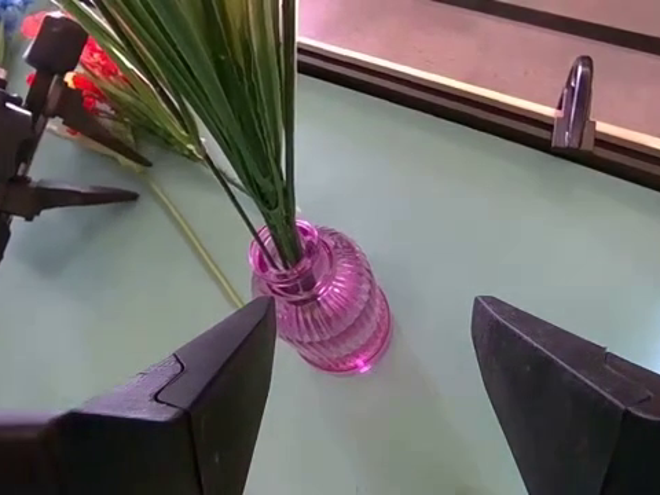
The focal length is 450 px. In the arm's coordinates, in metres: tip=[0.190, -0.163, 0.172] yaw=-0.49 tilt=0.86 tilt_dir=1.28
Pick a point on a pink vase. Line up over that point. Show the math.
Pink vase: at (332, 303)
Spot straight below the gripper: (428, 411)
Error right in the image ≈ -0.035 m
Error up in the image ≈ 0.036 m
Image right, in the arm's axes = (cos(yaw), sin(yaw)) = (cos(-0.49), sin(-0.49)) = (0.882, -0.471)
Image up, in the arm's axes = (-sin(yaw), cos(yaw)) = (0.471, 0.882)
Move = error right · image right + error up · image up = -0.035 · (0.882, -0.471) + 0.036 · (0.471, 0.882) = (-0.014, 0.048) m
New position = tip + move = (0.190, -0.163) + (-0.014, 0.048) = (0.176, -0.115) m
Length of the move = √((-0.014)² + 0.048²) = 0.050 m
Lined up before moving (within 0.02 m)? 0.050 ≥ 0.02, so no
